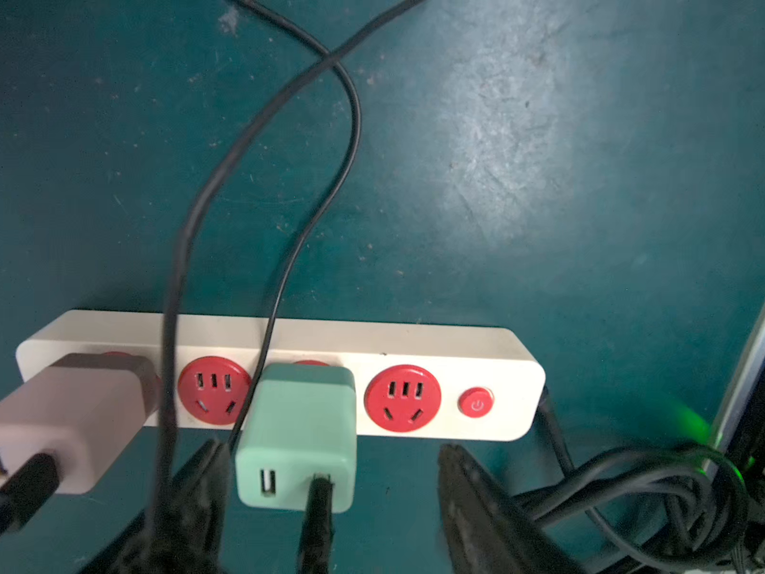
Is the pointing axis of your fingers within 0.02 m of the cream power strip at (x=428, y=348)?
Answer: no
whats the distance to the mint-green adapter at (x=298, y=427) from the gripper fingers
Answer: roughly 0.019 m
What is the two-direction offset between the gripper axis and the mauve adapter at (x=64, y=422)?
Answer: 0.089 m left, then 0.002 m up
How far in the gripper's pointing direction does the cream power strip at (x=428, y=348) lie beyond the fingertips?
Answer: roughly 0.060 m
